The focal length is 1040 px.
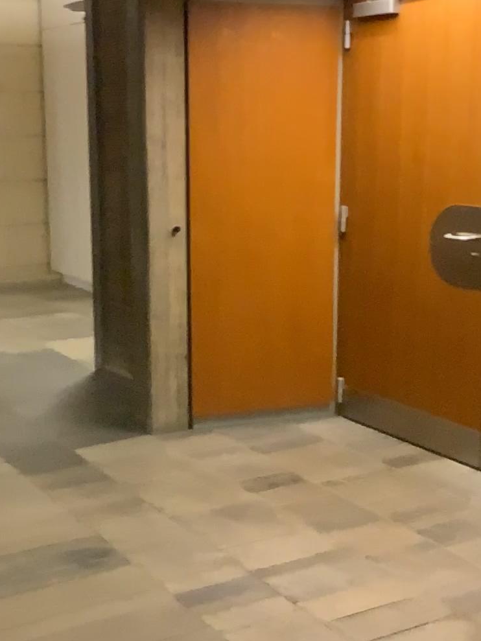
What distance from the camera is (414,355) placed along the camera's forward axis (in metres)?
4.86

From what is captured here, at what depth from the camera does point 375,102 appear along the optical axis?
16.1 feet

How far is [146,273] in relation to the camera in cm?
494

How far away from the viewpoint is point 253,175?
16.3ft

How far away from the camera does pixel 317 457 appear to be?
466 centimetres

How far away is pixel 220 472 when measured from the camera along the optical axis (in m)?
4.45

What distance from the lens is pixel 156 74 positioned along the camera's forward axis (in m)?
4.74

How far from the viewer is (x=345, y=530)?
3.86 m

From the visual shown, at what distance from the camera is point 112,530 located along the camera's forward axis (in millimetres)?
3828
